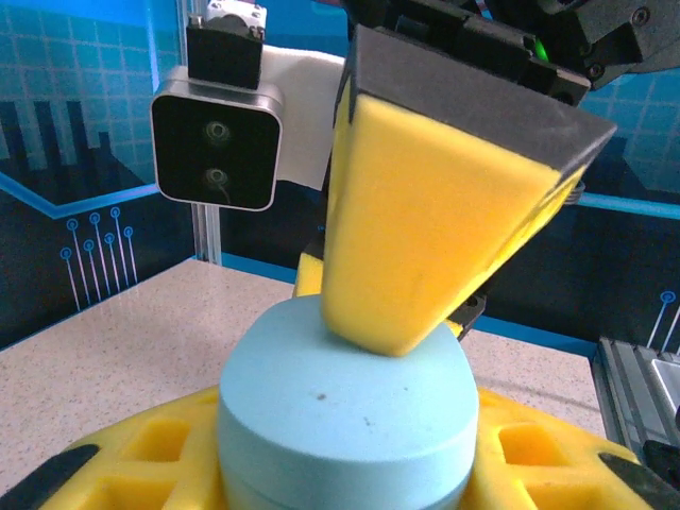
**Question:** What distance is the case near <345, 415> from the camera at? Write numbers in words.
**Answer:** Five centimetres.

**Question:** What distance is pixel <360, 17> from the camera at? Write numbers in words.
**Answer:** Eighteen centimetres.

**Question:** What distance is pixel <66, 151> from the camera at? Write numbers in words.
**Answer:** Fifty-seven centimetres.

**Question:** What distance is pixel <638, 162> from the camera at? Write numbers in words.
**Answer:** Fifty-four centimetres.

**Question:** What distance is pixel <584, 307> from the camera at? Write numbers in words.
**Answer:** Sixty-two centimetres.

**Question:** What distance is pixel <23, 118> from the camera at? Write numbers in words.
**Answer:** Fifty-two centimetres.

